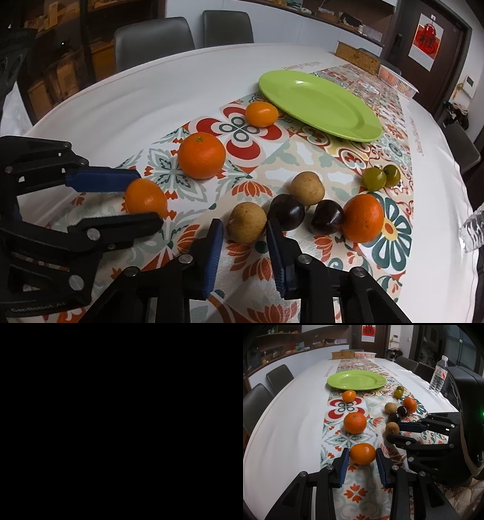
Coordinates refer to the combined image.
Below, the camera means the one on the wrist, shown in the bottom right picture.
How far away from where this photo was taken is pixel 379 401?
24.1 centimetres

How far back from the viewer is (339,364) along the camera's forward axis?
59.2cm

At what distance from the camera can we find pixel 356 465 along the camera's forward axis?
131mm

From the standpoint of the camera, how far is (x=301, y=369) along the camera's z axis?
110.8cm

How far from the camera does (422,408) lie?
0.802 ft

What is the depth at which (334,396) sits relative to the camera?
251mm

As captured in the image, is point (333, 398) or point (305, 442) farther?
point (333, 398)

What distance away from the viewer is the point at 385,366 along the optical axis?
0.598 metres

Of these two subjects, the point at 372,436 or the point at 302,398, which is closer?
the point at 372,436

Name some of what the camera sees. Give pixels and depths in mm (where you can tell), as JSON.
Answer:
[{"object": "water bottle", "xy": [438, 376]}, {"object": "small orange", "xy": [363, 454], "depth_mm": 105}, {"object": "green plate", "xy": [356, 379], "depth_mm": 329}]

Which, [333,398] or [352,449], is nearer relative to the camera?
[352,449]

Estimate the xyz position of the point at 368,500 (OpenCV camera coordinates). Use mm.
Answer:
(8, 100, 96)

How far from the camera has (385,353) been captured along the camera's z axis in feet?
5.892

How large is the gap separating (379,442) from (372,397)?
0.481 ft

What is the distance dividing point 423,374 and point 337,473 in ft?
8.516

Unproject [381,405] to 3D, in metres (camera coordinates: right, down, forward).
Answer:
(0.050, -0.055, 0.231)

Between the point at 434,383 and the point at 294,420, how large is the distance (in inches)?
22.14

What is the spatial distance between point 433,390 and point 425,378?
2181 millimetres
